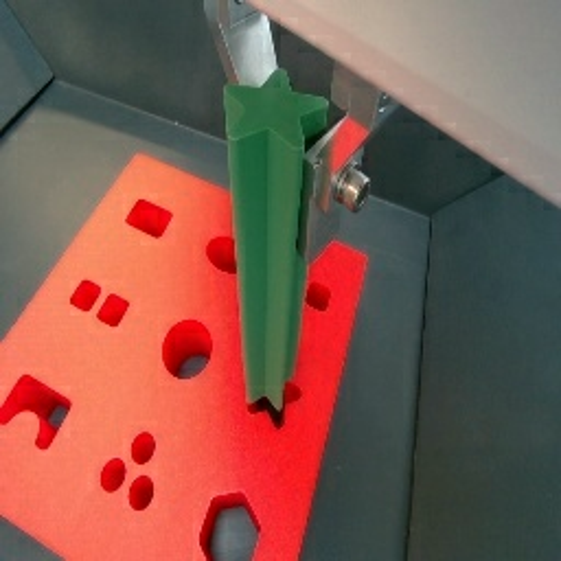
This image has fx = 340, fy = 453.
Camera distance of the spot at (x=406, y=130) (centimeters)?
34.6 centimeters
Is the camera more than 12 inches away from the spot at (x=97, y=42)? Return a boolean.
True
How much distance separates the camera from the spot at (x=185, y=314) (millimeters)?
259 millimeters
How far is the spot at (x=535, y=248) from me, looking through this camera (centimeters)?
27.7 centimeters
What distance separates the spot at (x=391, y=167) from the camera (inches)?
14.5 inches
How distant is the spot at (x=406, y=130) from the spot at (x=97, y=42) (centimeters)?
36.0 centimeters
